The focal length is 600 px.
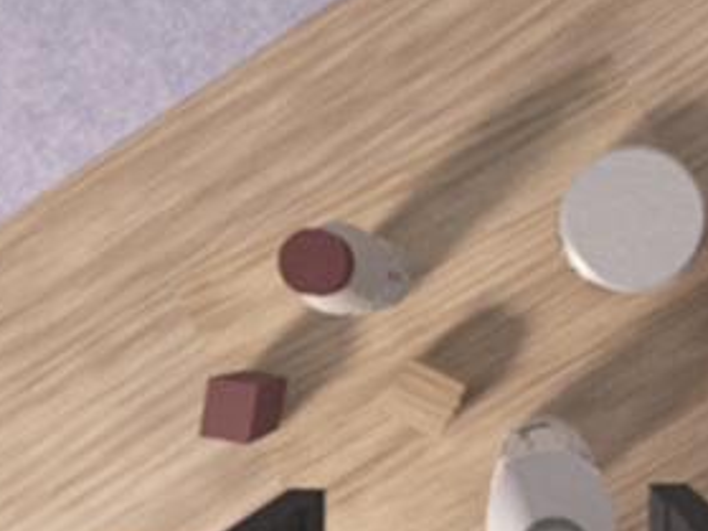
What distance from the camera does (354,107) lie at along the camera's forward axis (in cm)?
39.8

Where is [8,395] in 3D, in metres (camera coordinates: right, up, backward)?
(-0.199, -0.083, -0.446)

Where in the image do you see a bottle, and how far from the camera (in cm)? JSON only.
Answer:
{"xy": [549, 504], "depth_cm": 22.0}

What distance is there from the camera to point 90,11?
139.6 cm

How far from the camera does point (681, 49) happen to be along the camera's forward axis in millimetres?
342

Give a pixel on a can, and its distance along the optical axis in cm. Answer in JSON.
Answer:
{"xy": [630, 219], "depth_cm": 31.1}

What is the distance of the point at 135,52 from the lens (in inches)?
53.73

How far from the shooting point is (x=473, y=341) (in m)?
0.366

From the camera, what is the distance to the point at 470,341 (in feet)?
1.201

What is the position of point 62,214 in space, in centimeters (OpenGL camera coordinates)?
(-16.6, 2.8, -44.5)

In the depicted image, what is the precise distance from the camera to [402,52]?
1.285 feet

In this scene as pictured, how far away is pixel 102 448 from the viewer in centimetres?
42.7

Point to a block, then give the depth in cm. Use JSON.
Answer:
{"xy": [427, 395], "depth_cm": 33.7}
